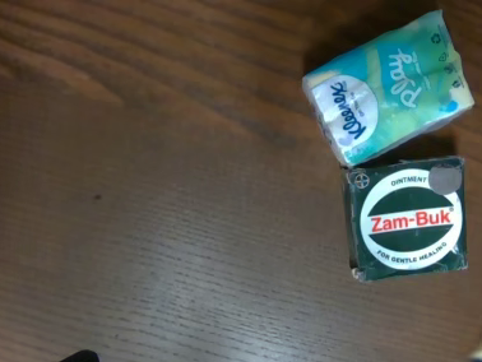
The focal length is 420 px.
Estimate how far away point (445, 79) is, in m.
0.204
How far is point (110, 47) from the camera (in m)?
0.223
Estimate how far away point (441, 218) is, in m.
0.224
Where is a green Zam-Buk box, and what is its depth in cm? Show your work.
Pixel: (402, 196)
Edges: (348, 225), (464, 213)
Size in the image = √((464 - 348)² + (225 - 213)²) = 117 px
True size ≈ 6.3 cm
Depth = focal length · true size / size in the image = 420 · 6.3 / 117 = 22.6 cm
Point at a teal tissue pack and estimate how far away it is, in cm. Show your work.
Pixel: (388, 91)
Edges: (320, 123), (459, 58)
Size in the image = √((459 - 320)² + (123 - 58)²) = 153 px
True size ≈ 7.6 cm
Depth = focal length · true size / size in the image = 420 · 7.6 / 153 = 20.9 cm
